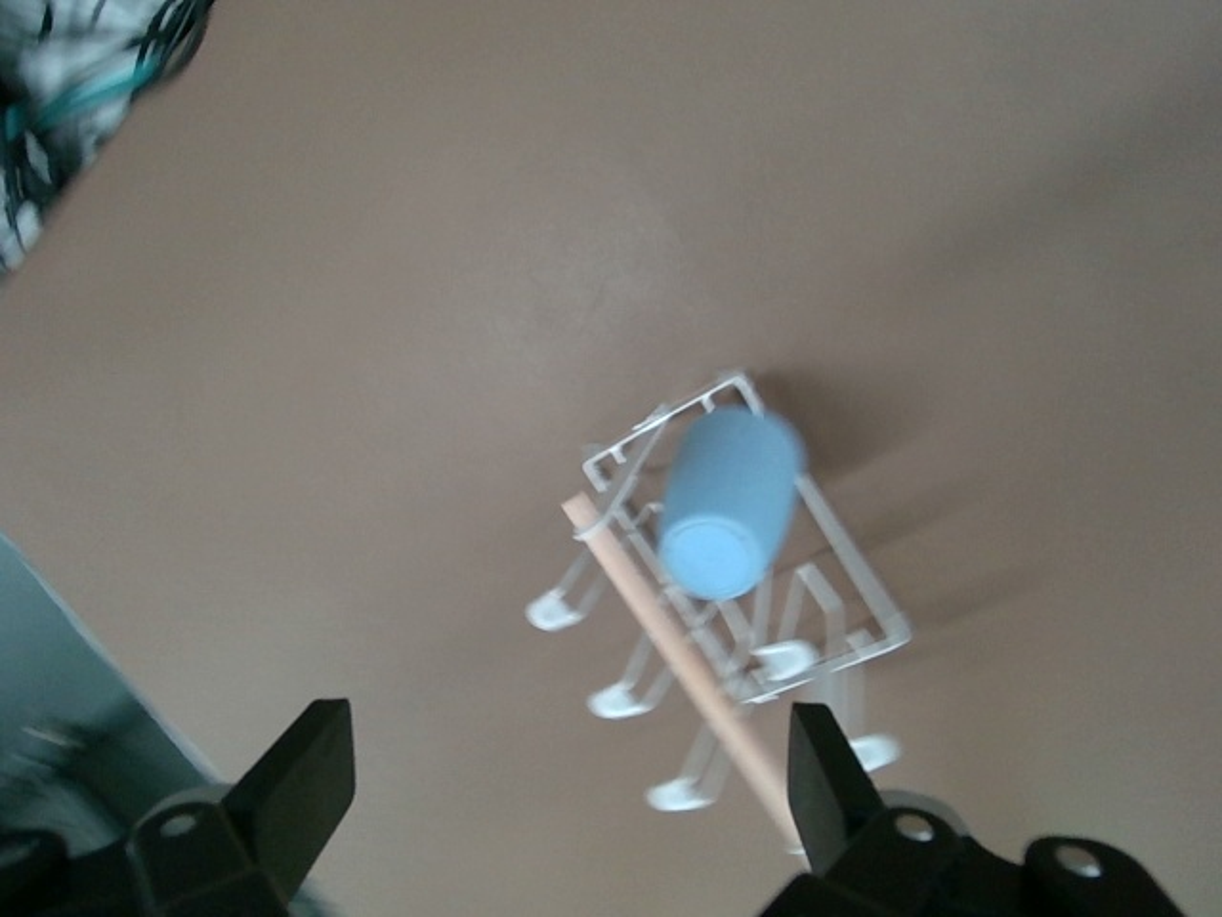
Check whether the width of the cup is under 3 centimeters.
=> nope
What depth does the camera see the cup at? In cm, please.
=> about 36.7 centimeters
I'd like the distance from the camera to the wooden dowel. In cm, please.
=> about 37.9 centimeters
